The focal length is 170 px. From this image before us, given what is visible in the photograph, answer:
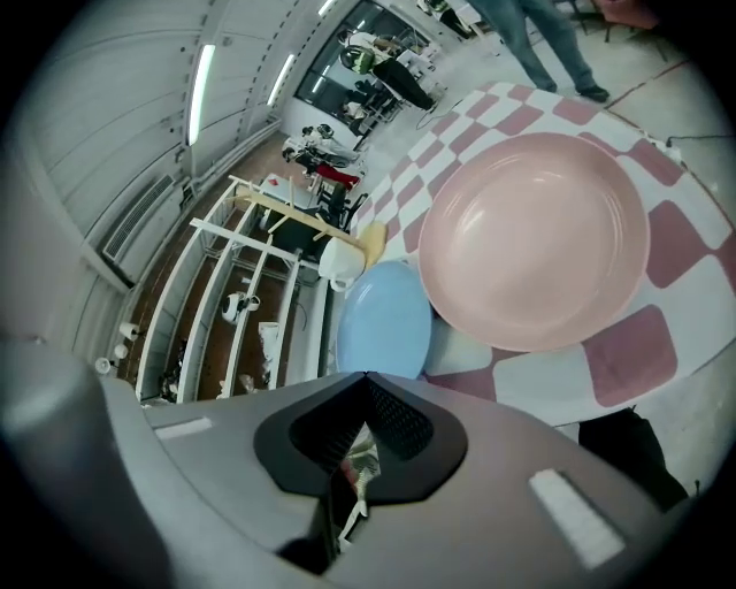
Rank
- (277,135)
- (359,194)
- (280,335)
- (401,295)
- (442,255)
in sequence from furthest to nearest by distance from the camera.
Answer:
(277,135) > (359,194) > (280,335) > (401,295) > (442,255)

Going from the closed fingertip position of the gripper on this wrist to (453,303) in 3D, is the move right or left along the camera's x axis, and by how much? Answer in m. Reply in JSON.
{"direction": "right", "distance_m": 0.105}

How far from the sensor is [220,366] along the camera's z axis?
1.594m

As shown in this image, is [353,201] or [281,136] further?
[281,136]

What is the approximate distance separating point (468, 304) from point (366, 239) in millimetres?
339

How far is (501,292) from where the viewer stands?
0.158 meters

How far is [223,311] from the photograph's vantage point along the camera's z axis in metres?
1.538

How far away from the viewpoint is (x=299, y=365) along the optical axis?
215.7 centimetres

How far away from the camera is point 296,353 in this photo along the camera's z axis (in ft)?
7.239

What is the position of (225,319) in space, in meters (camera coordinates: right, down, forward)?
(-1.567, 0.343, 1.562)

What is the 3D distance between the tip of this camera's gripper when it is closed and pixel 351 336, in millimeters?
288

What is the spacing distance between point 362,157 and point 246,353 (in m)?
4.495

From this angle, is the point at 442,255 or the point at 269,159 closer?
the point at 442,255

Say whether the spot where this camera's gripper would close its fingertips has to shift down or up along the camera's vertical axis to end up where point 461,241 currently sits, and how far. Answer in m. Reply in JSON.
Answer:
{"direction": "up", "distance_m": 0.117}

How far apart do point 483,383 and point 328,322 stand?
2.193 m

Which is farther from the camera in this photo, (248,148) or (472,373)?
(248,148)

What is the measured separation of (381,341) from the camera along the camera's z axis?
31.3cm

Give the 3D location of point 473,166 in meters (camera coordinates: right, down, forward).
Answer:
(0.145, -0.171, 0.194)

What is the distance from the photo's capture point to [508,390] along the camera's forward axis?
0.425 feet

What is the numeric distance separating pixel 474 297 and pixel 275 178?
10.982 feet

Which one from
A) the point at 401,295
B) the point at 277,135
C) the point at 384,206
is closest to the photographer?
the point at 401,295

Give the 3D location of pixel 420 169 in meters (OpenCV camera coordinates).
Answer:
(0.122, -0.286, 0.366)

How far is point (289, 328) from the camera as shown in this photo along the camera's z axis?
7.562 ft

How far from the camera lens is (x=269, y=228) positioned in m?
1.961

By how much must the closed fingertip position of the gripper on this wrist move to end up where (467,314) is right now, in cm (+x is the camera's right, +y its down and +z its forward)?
(11.3, -2.4, 6.7)

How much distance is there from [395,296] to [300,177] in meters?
4.576

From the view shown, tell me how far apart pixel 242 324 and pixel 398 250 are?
180.3cm
